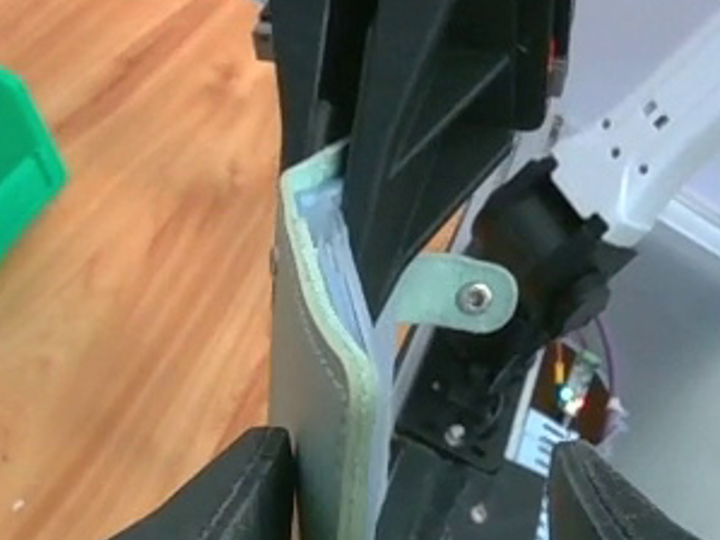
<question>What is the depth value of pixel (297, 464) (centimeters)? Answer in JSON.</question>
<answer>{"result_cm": 13.7}</answer>
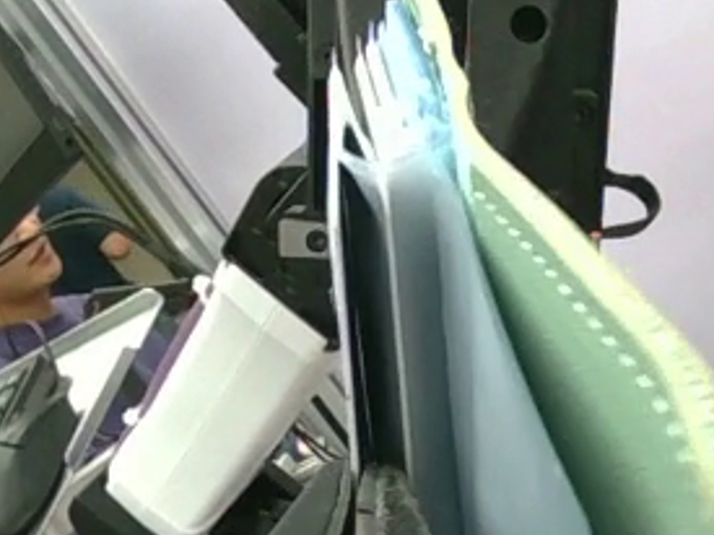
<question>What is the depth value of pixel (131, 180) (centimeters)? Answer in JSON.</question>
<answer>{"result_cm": 78.0}</answer>
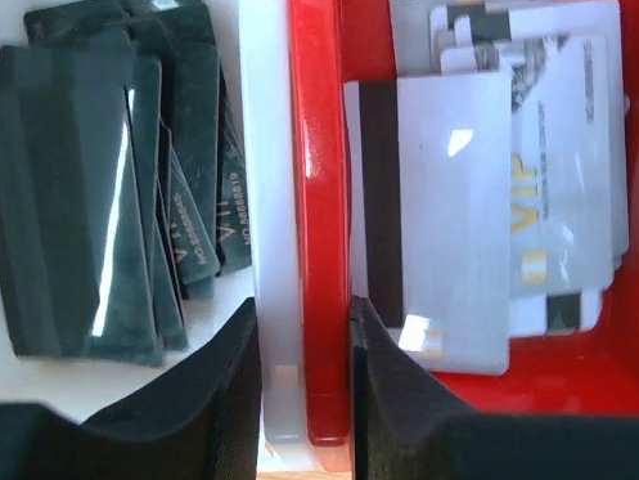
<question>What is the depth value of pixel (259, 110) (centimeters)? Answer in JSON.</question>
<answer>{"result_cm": 12.3}</answer>
